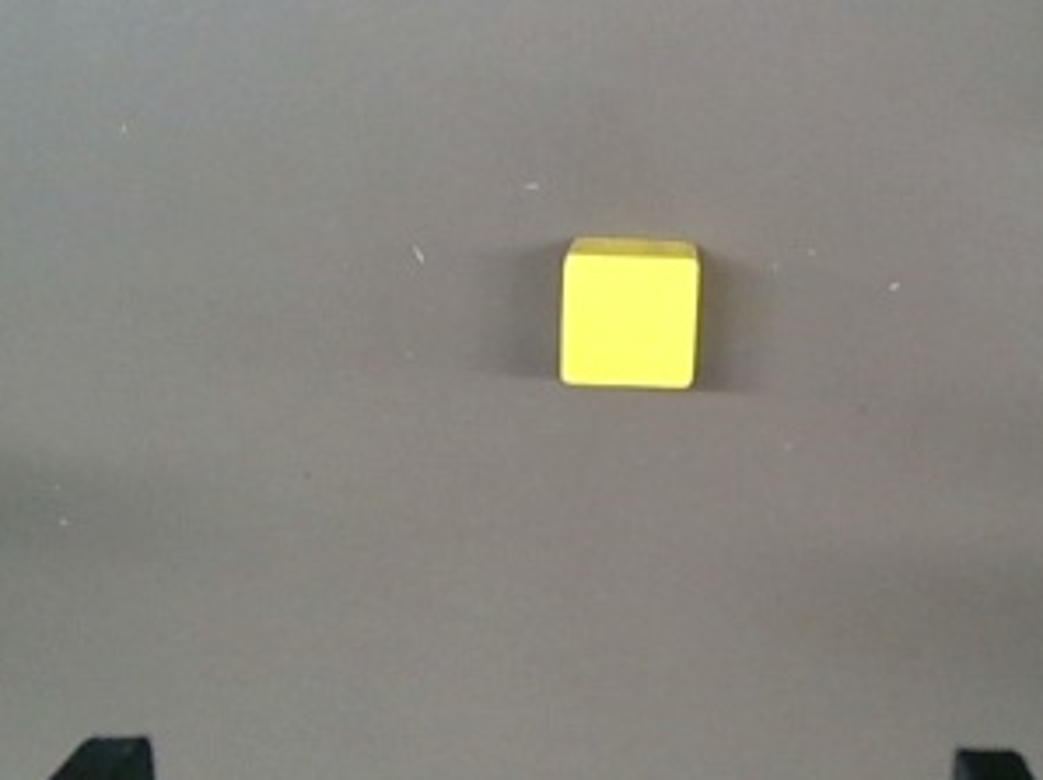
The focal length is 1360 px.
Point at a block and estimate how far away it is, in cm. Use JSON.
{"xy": [631, 316], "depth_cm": 49.8}
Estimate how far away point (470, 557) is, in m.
0.575
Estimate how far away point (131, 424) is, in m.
0.568
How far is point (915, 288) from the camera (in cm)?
54.8
